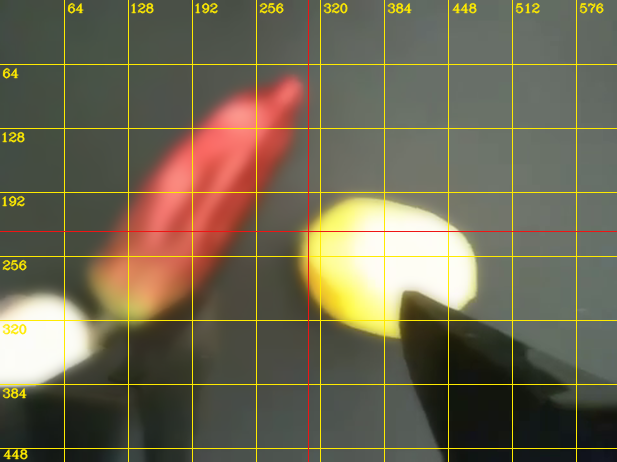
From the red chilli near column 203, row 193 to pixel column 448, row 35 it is fourteen centimetres.
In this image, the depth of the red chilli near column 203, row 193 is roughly seventeen centimetres.
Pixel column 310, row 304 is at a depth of twenty centimetres.
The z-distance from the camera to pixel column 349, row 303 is sixteen centimetres.
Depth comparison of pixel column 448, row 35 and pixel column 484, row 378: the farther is pixel column 448, row 35.
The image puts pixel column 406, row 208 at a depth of seventeen centimetres.
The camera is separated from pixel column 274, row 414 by twenty centimetres.
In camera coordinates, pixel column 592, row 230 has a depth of twenty-one centimetres.
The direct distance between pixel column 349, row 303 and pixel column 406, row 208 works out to four centimetres.
